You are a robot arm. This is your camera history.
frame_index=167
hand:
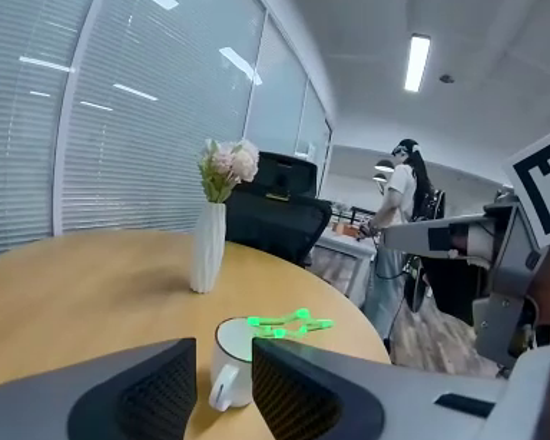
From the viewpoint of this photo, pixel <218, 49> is 103 centimeters away.
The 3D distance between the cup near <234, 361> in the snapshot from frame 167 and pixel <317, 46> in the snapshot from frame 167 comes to 334 centimeters.
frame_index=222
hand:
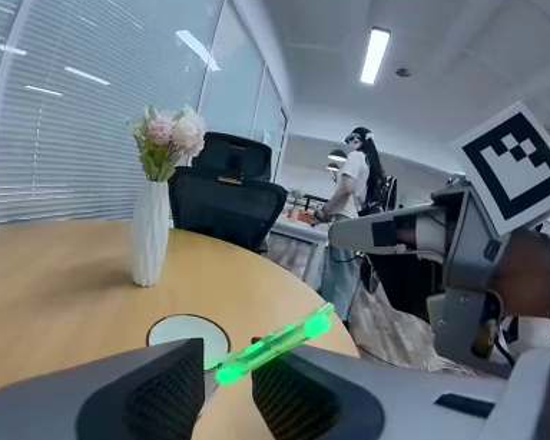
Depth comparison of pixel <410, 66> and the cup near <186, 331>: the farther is pixel <410, 66>.
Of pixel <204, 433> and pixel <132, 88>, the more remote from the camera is pixel <132, 88>.
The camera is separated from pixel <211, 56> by 125 centimeters.
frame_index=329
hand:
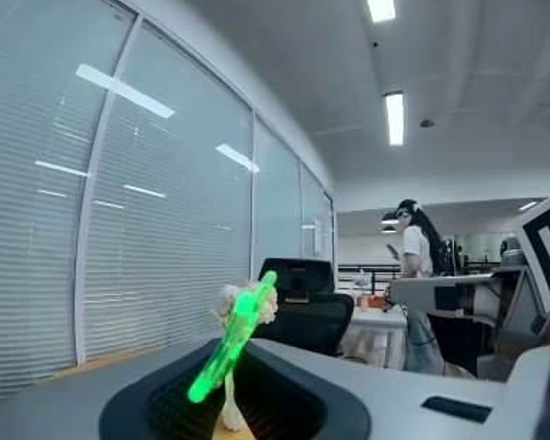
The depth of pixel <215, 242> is 120 centimeters.
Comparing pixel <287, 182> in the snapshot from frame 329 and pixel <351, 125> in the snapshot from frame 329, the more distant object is pixel <351, 125> in the snapshot from frame 329.
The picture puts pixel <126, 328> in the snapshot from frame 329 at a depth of 66 centimeters.
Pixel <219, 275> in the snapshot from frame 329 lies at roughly 120 centimeters from the camera.
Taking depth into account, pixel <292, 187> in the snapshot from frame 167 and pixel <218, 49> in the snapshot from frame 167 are 91 centimeters apart.
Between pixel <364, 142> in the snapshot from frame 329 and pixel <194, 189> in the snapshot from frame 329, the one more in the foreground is pixel <194, 189> in the snapshot from frame 329.
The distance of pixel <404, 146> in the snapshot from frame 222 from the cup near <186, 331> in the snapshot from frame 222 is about 508 centimeters.
